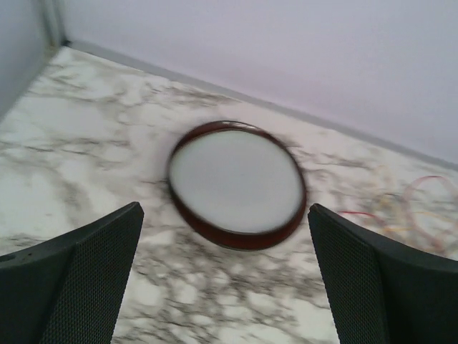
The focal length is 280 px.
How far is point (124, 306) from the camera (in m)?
0.294
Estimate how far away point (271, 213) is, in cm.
37.5
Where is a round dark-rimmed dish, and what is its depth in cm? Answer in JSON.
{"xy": [223, 236], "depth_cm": 33.5}
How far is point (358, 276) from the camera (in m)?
0.094
